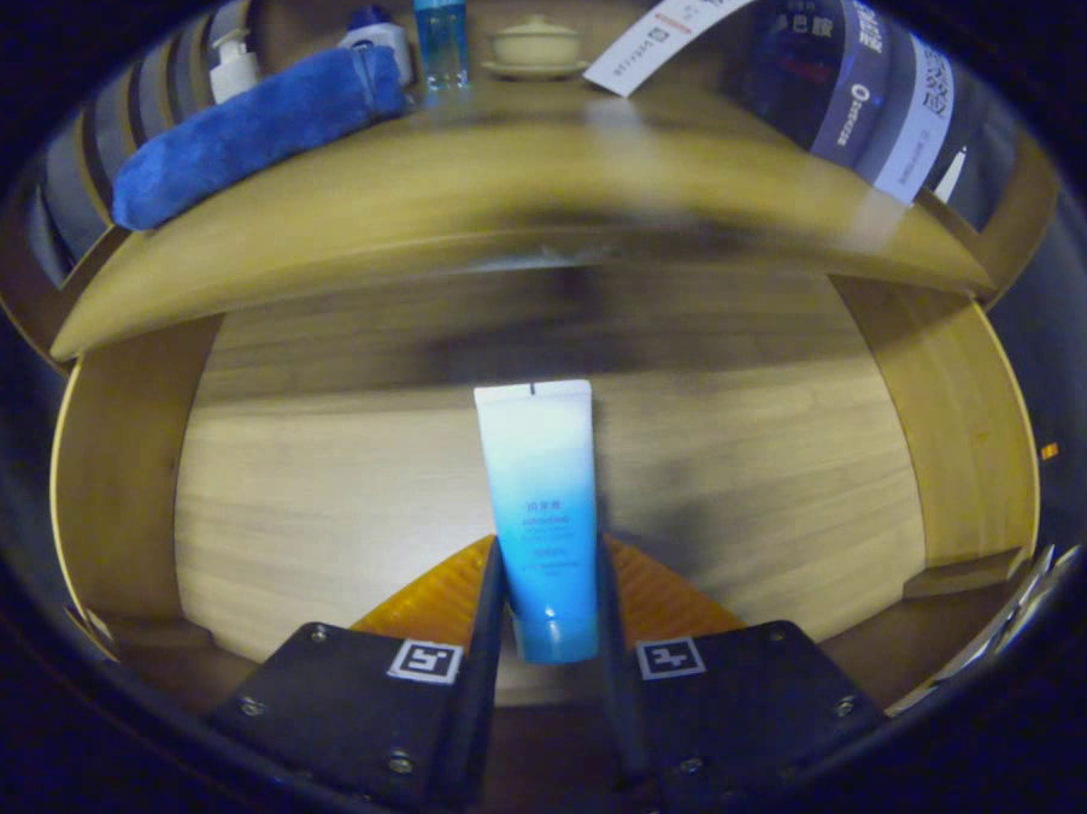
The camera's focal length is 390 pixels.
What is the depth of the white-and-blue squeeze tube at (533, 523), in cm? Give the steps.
Actual size ~ 3.4 cm
Endpoints: (495, 527), (596, 519)
Size in the image = sqrt((596 - 495)**2 + (527 - 519)**2) = 101 px
Depth = focal length * actual size / size in the image = 390 * 3.4 / 101 = 13.1 cm
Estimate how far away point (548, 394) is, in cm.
13.0
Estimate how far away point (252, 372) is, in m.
0.207
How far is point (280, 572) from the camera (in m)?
0.155
